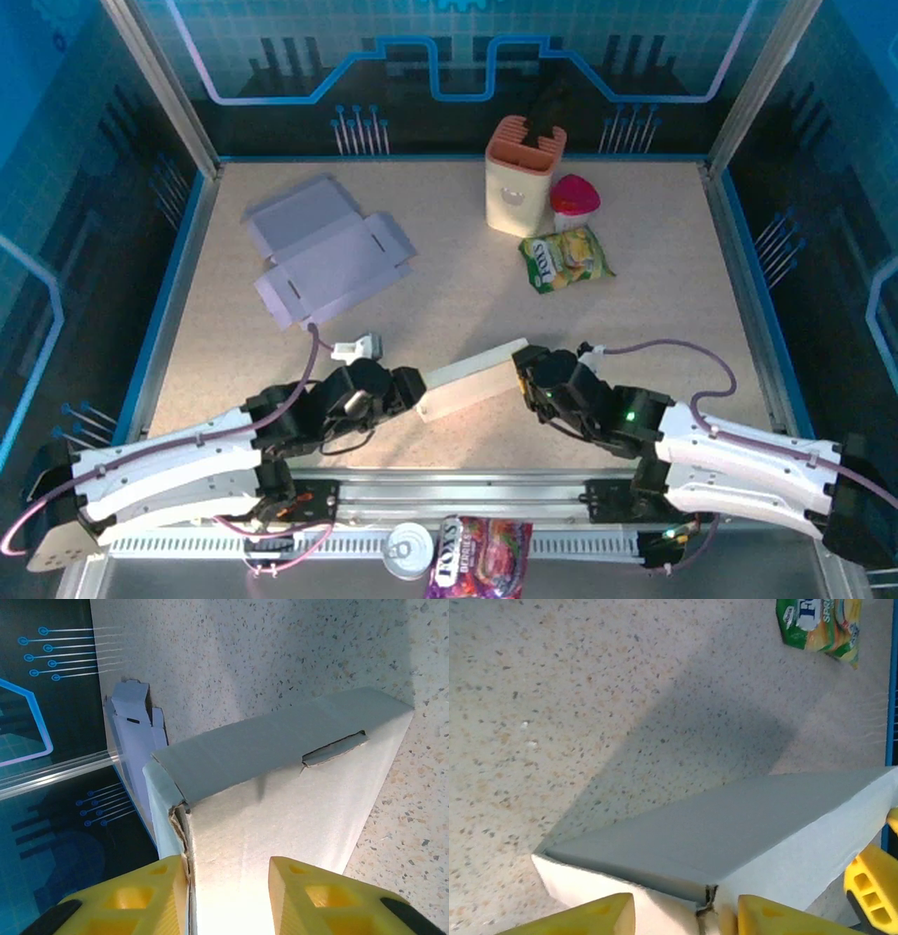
Relative to the gripper, is the snack bag @ (820, 624) on the left? Answer yes or no.
no
Compute the distance along the gripper's forward axis from the finger tips to the snack bag @ (820, 624).
34.7 centimeters
need the TCP aimed at the snack bag @ (820, 624), camera frame up or down?
up
